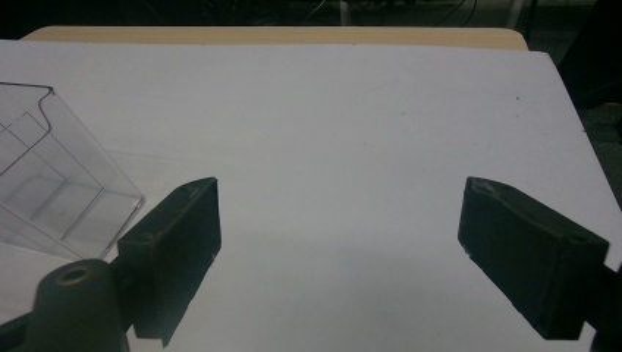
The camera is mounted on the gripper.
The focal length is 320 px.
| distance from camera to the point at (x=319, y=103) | 30.6 cm |
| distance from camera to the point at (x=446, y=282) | 18.3 cm |
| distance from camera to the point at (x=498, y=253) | 8.3 cm |
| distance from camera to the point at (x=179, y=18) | 143.9 cm |
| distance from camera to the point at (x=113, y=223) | 22.6 cm |
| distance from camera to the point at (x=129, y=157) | 28.6 cm |
